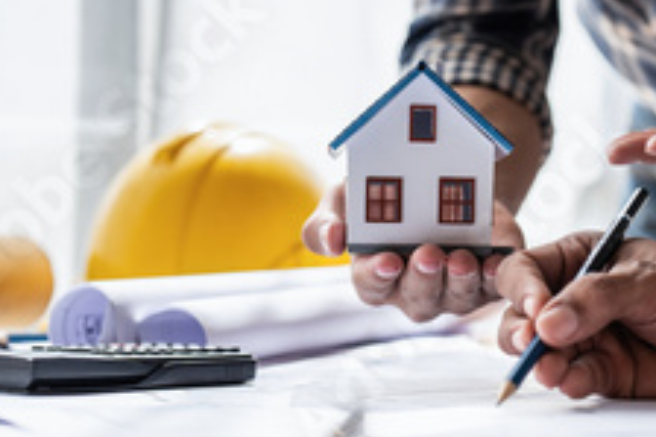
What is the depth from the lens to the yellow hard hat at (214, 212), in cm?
138.7
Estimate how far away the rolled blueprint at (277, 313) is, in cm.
108.3
